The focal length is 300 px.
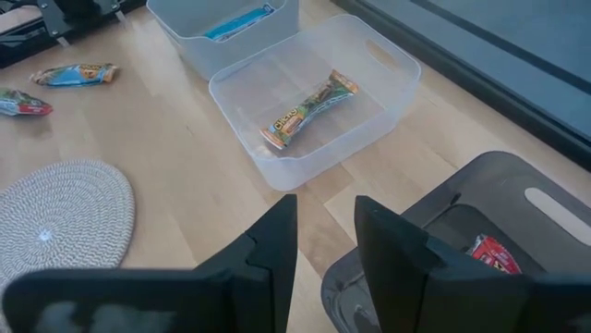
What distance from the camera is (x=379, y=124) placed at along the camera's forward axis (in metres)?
0.339

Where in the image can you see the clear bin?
[307,110]

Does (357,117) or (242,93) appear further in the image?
(242,93)

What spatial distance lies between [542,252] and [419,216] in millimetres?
112

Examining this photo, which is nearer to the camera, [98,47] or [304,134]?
[304,134]

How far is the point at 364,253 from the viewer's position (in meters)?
0.095

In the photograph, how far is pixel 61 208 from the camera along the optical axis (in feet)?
1.138

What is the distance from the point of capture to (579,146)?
312mm

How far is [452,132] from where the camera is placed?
35.4cm

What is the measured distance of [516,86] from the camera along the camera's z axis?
38.4 centimetres

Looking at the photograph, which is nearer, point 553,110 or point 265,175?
point 265,175

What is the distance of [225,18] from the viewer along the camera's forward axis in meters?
0.509

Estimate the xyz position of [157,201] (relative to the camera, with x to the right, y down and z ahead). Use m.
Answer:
(-0.159, 0.041, 0.346)

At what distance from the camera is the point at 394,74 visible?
0.364 metres

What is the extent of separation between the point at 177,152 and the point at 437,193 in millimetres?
301

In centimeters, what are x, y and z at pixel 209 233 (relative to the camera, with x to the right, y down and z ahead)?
(-9.1, 7.2, 31.9)

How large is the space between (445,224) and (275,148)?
0.203 m

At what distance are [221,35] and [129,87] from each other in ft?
0.526
